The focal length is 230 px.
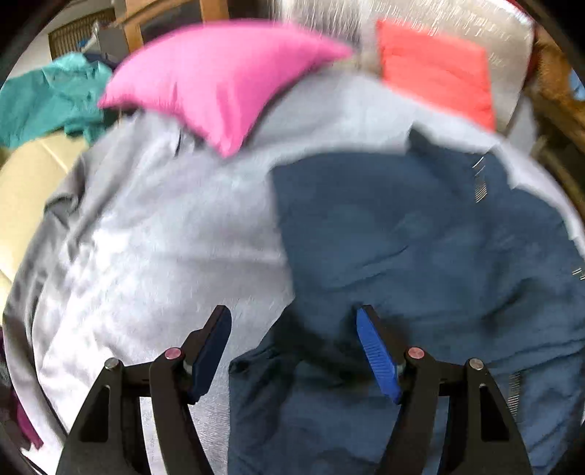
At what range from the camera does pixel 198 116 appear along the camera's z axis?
0.734 feet

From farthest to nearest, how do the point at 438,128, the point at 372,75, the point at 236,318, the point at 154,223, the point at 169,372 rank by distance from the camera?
the point at 372,75 → the point at 438,128 → the point at 154,223 → the point at 236,318 → the point at 169,372

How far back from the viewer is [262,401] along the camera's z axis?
11.6 centimetres

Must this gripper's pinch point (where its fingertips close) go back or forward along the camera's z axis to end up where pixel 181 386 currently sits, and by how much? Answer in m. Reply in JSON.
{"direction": "back", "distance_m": 0.071}

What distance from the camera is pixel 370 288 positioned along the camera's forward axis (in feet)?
0.41

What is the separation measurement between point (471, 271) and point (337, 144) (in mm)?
251

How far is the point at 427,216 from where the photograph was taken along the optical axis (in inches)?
5.59

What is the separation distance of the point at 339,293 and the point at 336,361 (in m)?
0.04

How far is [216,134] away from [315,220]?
0.18 meters

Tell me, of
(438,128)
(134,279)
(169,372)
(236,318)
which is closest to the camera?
(169,372)

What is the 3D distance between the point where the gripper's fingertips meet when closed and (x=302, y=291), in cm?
1.3

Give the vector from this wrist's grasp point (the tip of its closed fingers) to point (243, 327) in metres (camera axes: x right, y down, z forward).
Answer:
(-0.035, 0.022, 0.025)

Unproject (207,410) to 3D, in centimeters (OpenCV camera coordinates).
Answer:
(-5.9, 11.1, 12.0)

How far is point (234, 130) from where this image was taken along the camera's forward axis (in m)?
0.23

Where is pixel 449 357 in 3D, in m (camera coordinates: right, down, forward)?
(0.096, 0.065, 0.101)

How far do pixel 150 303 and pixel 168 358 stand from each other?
0.13 meters

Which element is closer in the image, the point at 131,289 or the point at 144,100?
the point at 131,289

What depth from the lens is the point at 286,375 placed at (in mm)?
124

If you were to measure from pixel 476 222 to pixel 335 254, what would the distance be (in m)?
0.12

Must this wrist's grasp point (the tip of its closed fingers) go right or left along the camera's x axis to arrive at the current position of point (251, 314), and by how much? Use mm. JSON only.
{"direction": "left", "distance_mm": 30}

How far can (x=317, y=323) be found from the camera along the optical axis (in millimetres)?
124

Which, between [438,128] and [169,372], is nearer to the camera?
[169,372]

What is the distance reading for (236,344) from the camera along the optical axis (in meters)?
0.15

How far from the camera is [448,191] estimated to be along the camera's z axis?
0.20 metres

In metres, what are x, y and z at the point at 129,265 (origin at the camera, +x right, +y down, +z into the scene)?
(-0.174, 0.015, 0.194)

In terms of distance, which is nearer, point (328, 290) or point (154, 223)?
point (328, 290)

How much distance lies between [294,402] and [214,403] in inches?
2.26
